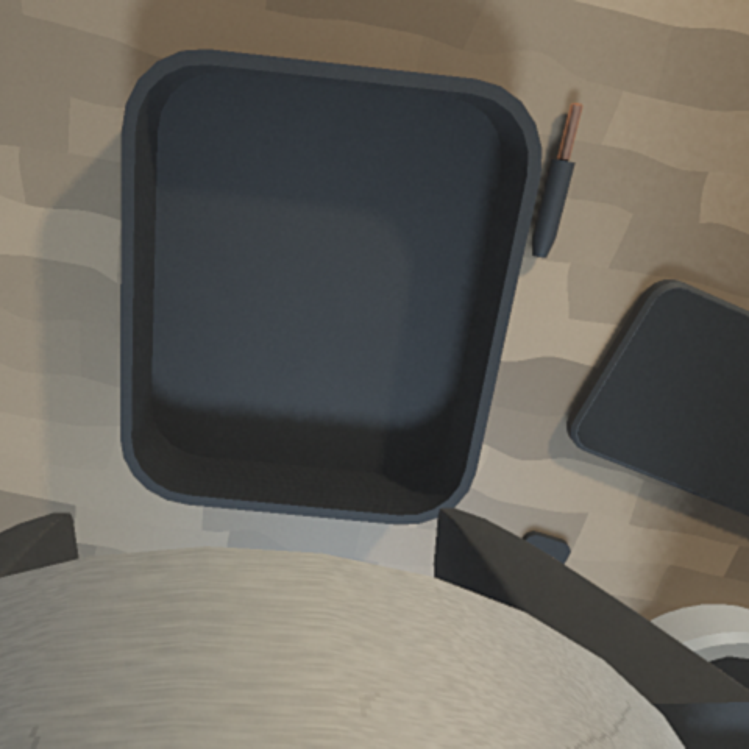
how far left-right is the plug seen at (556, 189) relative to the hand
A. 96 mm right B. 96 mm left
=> A. 96 mm right
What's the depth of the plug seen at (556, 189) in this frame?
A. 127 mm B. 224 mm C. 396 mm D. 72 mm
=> B. 224 mm
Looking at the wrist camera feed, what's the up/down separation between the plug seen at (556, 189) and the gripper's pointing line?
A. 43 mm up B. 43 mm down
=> A. 43 mm up
